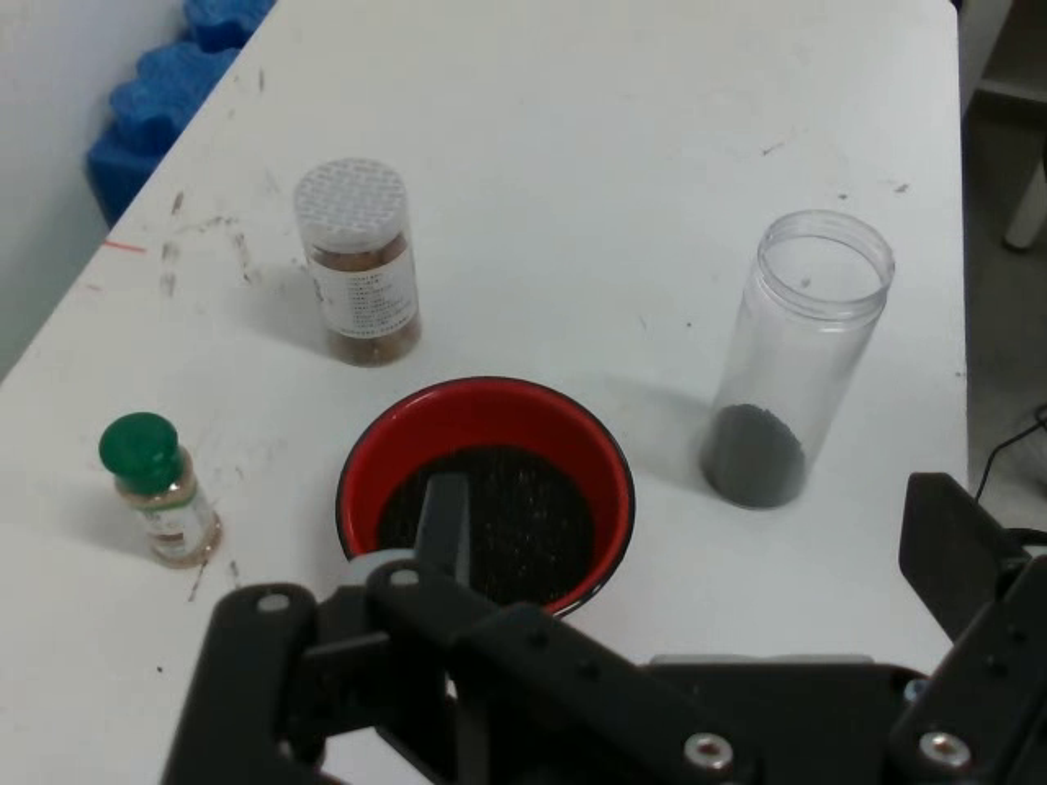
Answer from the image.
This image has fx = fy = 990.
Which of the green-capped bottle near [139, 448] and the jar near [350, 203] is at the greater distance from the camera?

The jar.

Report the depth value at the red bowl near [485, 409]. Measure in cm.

Approx. 57 cm.

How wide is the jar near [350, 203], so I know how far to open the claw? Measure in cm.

Approx. 6 cm.

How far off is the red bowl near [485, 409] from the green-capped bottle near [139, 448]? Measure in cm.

Approx. 19 cm.

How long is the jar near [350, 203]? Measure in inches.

Approx. 5 in.

